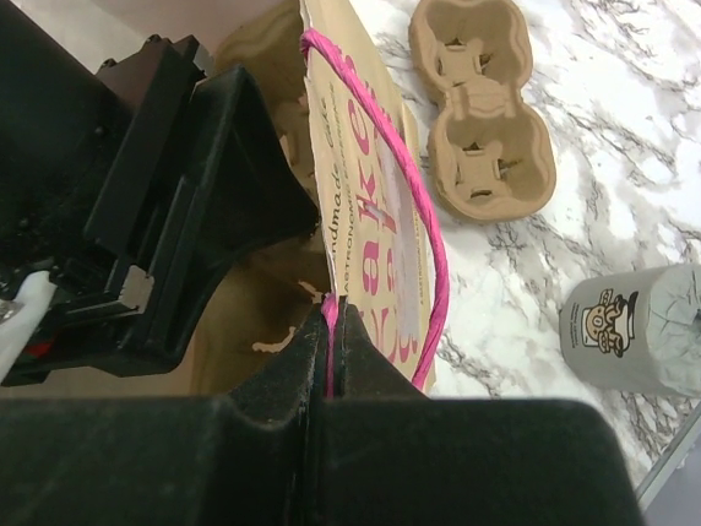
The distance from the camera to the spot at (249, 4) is 231 mm.
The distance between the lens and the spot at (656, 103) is 508 mm.
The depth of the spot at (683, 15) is 532 mm.
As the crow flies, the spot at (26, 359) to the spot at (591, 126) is 527 mm.
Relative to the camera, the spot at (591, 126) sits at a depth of 493 mm.
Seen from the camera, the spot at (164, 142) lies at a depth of 126 mm.
